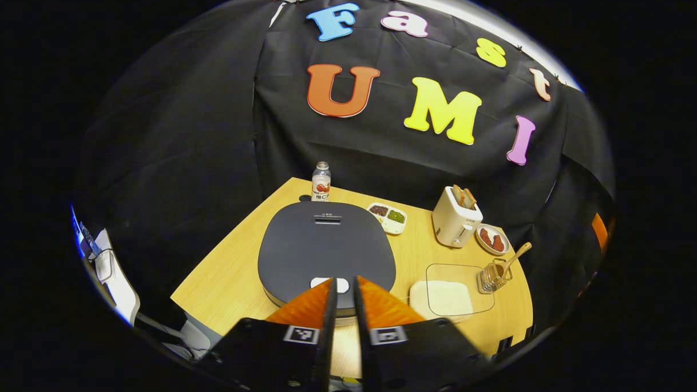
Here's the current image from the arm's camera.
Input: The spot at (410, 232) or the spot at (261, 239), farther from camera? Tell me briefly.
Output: The spot at (410, 232), by depth.
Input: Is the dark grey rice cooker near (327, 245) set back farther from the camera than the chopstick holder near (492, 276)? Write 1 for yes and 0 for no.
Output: 0
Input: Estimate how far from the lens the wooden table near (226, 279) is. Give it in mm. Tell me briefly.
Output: Close to 318 mm.
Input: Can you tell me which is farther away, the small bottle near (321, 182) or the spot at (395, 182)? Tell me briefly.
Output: The more distant is the spot at (395, 182).
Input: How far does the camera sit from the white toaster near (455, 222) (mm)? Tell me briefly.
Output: About 500 mm.
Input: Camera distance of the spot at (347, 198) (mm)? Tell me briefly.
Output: 743 mm, roughly.
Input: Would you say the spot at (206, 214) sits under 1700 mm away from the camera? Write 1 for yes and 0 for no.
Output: 1
